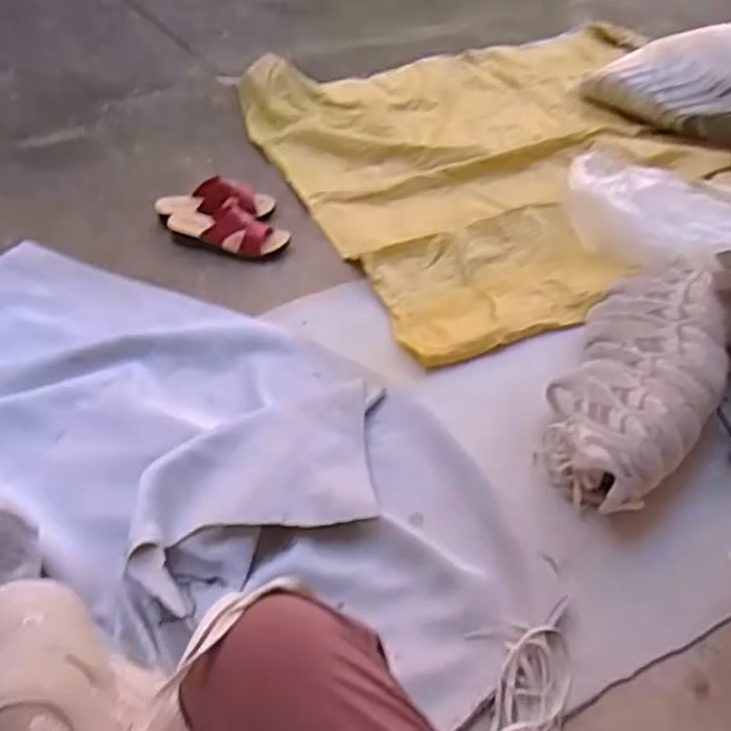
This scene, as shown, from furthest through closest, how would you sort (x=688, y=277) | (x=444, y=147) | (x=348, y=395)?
(x=444, y=147)
(x=688, y=277)
(x=348, y=395)

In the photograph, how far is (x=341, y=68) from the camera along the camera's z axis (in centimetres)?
218.1

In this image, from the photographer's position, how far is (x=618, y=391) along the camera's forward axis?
1.03m

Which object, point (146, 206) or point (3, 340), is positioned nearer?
point (3, 340)

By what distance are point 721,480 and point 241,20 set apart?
6.502ft

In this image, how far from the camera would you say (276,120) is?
1.74 meters

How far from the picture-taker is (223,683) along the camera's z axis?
1.242ft

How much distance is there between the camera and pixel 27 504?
0.94 m

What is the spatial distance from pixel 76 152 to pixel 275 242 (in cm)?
65.4

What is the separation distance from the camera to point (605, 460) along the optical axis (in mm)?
951

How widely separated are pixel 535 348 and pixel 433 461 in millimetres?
298

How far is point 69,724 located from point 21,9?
2.72 metres

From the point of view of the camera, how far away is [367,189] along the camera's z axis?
62.76 inches

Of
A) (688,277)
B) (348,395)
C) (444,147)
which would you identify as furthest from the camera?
(444,147)

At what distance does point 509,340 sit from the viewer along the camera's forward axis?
1235 millimetres

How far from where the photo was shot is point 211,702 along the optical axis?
0.38m

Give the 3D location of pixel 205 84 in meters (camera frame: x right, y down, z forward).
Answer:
(-0.422, -0.740, 1.929)

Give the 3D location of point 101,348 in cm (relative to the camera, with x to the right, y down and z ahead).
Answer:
(-42.1, -2.6, 113.8)

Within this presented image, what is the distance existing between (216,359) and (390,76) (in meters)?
1.14

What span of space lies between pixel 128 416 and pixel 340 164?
2.738 feet

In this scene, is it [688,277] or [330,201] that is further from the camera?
[330,201]

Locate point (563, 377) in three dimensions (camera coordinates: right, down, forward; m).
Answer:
(0.301, 0.019, 1.114)

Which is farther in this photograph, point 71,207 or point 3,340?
point 71,207
